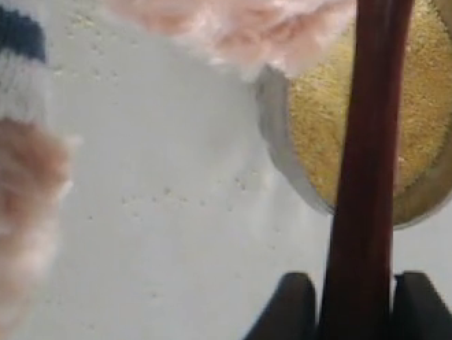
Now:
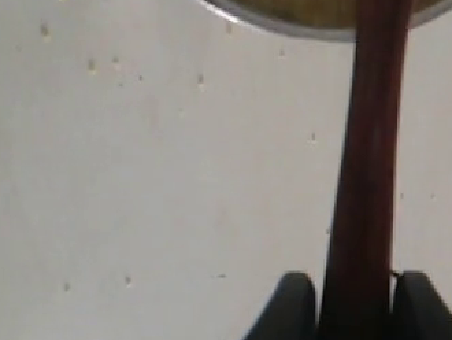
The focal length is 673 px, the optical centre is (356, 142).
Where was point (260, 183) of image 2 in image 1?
hidden
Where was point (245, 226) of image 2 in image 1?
hidden
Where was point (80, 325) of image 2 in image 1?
out of view
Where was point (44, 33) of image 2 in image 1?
[275, 251]
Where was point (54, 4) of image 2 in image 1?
[278, 237]
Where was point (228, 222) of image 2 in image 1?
hidden
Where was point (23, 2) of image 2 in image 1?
[267, 239]
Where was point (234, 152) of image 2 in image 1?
hidden
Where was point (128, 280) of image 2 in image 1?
out of view
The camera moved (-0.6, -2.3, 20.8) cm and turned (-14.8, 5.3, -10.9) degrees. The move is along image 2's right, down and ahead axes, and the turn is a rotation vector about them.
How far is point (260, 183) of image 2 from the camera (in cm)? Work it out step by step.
In image 1: hidden, so can't triangulate
Depth by eye ≈ 23.1 cm
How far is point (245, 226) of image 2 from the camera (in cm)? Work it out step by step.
In image 1: hidden, so can't triangulate
Depth by eye ≈ 23.5 cm
